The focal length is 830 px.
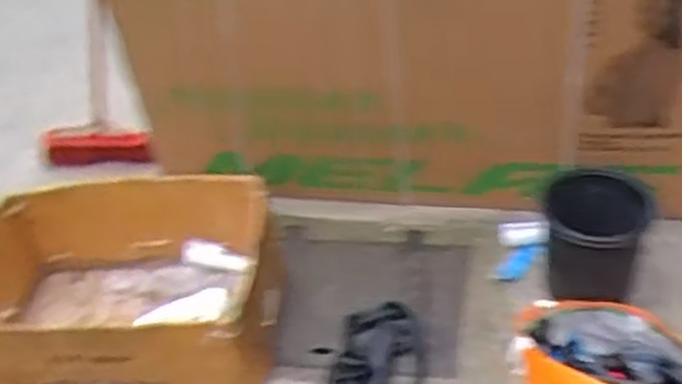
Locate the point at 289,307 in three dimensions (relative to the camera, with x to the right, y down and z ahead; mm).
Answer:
(-114, 254, 1821)

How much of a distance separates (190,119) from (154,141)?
145 mm

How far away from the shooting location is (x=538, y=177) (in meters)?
1.910

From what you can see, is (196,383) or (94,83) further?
(94,83)

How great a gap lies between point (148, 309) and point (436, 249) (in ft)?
2.278

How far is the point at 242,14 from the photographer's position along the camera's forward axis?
6.177 ft

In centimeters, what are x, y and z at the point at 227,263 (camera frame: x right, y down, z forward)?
(-26.3, 16.5, 191.6)

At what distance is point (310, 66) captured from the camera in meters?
1.954

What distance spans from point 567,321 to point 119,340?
0.849 m

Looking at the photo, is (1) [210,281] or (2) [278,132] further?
(2) [278,132]

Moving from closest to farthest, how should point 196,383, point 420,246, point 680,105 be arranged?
point 196,383
point 680,105
point 420,246

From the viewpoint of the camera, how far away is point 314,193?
6.852 feet

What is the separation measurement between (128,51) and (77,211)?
1.386 feet

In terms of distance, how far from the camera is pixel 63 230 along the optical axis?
1.864 metres

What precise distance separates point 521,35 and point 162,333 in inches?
38.63

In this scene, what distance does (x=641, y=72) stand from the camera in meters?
1.734

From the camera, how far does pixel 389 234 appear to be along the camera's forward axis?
2041 millimetres

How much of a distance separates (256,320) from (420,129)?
24.61 inches

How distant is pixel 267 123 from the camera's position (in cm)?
211.0

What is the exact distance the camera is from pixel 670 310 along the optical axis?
5.777 ft

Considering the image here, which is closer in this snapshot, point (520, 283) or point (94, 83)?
point (520, 283)

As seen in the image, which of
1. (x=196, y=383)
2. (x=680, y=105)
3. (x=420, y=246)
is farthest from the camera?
(x=420, y=246)

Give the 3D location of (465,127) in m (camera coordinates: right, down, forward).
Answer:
(0.300, -0.155, 2.001)
